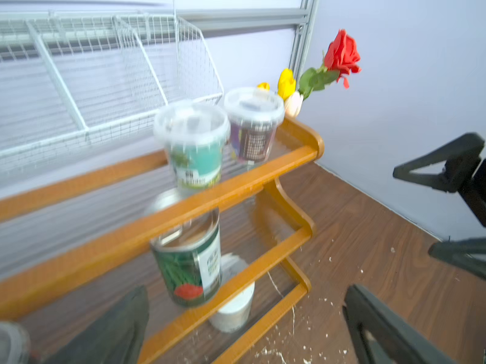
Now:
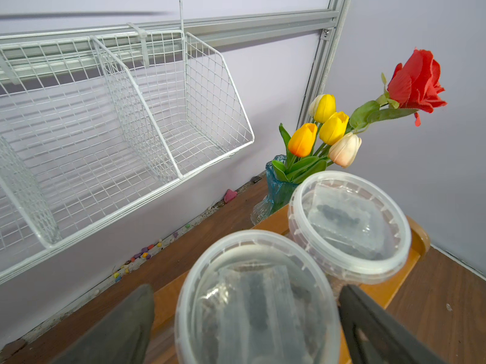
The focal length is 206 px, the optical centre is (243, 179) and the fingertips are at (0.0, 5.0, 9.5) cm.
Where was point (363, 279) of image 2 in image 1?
[251, 124]
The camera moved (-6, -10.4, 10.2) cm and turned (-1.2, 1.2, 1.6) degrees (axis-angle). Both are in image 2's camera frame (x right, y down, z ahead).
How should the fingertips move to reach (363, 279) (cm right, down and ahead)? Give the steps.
Match in image 1: (251, 124)
Lens distortion: small, but non-square pixels can throw off triangulation
Depth by eye ≈ 10.6 cm
Right of the camera ≈ 6.2 cm
Down from the camera ≈ 4.9 cm
Offset = (right, down, depth) - fingertips = (6.2, 4.9, 10.6) - (0.0, 5.0, 9.5) = (6.2, -0.1, 1.1) cm
Between the fingers? no
